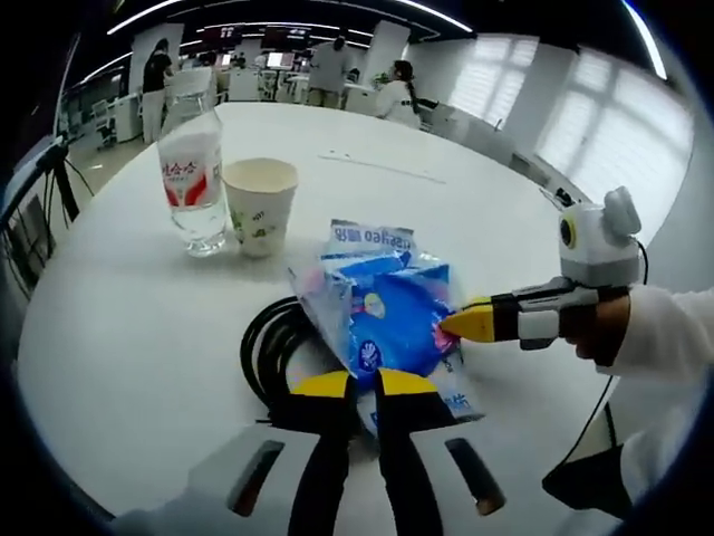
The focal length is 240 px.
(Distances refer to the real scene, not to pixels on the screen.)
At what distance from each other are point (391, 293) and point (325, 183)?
0.249 metres

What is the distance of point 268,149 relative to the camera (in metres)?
0.410

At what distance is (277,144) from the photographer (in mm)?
433

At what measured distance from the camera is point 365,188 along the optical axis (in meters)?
0.381

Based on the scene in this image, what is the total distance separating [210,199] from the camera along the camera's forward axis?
0.164 meters

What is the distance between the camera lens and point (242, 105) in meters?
0.681

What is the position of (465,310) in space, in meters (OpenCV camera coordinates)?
(0.082, 0.036, 0.177)

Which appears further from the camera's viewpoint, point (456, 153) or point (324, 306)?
point (456, 153)

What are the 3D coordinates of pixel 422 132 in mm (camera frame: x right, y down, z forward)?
(263, -611, 929)

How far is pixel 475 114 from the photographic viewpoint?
10.013ft

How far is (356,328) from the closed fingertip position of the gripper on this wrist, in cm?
2.5

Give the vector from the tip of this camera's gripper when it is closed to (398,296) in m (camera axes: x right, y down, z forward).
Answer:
(0.029, -0.028, 0.056)

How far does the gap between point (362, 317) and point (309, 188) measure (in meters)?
0.251

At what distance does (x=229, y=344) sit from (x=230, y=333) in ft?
0.033

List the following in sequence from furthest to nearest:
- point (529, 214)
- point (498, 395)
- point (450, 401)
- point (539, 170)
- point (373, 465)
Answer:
point (539, 170)
point (529, 214)
point (498, 395)
point (450, 401)
point (373, 465)

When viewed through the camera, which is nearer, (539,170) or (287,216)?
(287,216)

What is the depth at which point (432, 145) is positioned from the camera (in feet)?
2.527

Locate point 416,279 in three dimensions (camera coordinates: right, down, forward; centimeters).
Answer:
(4.3, 1.1, 19.2)

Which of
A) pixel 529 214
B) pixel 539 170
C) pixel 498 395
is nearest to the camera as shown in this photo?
pixel 498 395

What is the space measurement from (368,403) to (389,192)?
1.126 ft

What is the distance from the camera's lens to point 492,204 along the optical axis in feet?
1.723

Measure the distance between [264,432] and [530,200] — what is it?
1048 millimetres

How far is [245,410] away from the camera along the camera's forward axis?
5.07 inches

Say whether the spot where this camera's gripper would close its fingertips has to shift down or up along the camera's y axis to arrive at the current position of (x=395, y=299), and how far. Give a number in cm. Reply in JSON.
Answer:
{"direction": "up", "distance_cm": 2.5}

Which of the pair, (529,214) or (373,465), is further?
(529,214)

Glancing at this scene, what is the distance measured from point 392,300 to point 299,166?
317mm

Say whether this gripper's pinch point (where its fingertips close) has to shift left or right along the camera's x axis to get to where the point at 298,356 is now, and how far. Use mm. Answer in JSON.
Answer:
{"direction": "left", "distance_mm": 49}
